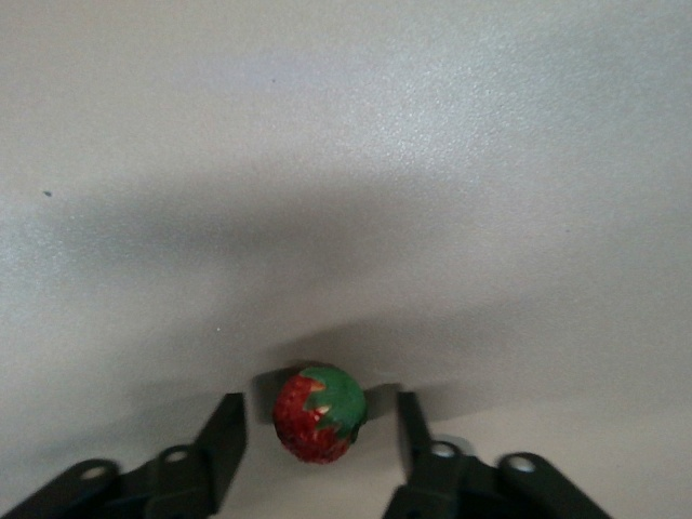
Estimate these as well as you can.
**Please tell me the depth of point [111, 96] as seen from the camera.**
135mm

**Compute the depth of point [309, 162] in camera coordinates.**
140mm

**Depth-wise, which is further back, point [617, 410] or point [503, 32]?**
Point [617, 410]

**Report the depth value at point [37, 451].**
162mm

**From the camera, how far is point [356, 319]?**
152mm

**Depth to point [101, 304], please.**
150mm

